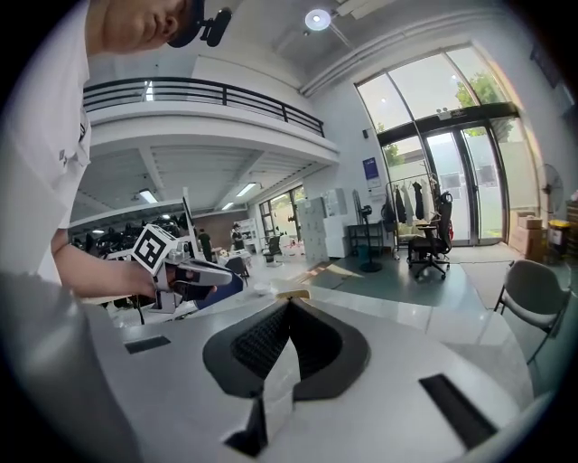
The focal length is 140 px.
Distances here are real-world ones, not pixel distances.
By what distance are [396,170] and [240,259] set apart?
408.3cm

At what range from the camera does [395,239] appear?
101.00 inches

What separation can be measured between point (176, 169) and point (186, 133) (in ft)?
4.910

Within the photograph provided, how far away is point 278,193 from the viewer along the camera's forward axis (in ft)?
15.702

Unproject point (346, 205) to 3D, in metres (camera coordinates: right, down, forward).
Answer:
(1.440, -0.635, 3.316)

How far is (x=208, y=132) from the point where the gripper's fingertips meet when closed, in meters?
2.099

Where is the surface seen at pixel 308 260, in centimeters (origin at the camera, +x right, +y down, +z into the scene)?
(53.4, 88.4, 389.1)

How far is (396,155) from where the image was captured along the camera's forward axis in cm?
236.0

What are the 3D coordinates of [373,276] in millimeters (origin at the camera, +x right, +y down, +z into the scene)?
(1348, 740, 1948)

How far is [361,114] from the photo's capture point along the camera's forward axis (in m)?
2.450

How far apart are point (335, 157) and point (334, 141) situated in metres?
0.520

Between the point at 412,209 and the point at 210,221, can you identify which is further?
the point at 210,221

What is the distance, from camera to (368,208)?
208.1 centimetres

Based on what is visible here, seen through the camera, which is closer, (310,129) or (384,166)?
(384,166)

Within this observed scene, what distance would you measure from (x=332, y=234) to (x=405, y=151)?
8.409 ft

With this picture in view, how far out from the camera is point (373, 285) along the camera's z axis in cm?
171.4

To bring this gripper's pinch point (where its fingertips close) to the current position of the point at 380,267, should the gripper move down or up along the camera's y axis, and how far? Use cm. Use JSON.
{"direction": "down", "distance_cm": 59.7}

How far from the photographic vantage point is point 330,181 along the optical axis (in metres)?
3.486

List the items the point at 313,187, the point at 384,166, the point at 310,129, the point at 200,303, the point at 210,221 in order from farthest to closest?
1. the point at 210,221
2. the point at 313,187
3. the point at 310,129
4. the point at 384,166
5. the point at 200,303

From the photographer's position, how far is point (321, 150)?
2.743 m

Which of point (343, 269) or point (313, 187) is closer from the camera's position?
point (343, 269)

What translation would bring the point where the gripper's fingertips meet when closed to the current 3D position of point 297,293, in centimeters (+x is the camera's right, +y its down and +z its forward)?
(4.3, 25.1, 51.7)

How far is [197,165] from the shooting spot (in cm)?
238.5

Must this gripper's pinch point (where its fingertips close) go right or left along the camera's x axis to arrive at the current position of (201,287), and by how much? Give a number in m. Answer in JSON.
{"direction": "left", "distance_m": 0.174}

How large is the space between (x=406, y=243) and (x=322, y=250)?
6.841 ft

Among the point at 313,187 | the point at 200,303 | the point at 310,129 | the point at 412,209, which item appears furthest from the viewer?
the point at 313,187

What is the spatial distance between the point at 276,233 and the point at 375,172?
357.9 cm
